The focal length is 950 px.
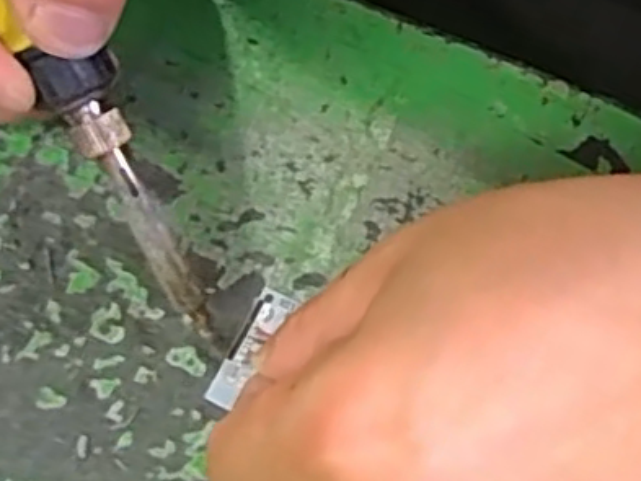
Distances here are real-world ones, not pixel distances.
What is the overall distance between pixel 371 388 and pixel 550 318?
34 millimetres

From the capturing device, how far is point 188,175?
0.852 feet

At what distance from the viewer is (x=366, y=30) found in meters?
0.268

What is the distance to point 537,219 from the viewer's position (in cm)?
17.6

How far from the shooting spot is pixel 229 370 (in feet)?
0.796

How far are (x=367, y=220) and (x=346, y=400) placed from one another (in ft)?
0.303

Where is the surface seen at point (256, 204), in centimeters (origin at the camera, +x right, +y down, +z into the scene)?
(-1.7, -1.0, 25.5)

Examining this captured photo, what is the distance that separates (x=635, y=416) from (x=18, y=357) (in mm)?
157

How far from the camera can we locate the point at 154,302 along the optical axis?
25.2cm

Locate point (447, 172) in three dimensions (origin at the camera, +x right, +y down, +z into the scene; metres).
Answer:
(0.034, -0.018, 0.252)

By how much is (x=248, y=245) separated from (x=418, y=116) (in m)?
0.058

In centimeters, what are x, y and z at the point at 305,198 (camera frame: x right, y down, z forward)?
(-0.4, -1.1, 25.4)

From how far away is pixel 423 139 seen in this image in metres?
0.255

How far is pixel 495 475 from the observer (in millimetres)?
165

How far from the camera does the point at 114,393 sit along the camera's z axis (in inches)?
9.61

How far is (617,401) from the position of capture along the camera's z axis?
16.6cm

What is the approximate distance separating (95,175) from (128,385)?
0.059 metres

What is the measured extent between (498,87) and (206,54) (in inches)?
3.26
